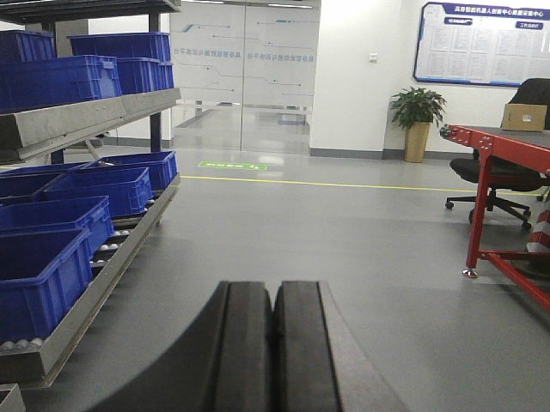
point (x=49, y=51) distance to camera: 1829 mm
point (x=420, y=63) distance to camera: 5471 mm
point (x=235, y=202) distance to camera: 3433 mm
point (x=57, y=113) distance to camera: 1063 mm
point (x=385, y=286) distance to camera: 2171 mm
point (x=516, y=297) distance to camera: 2129 mm
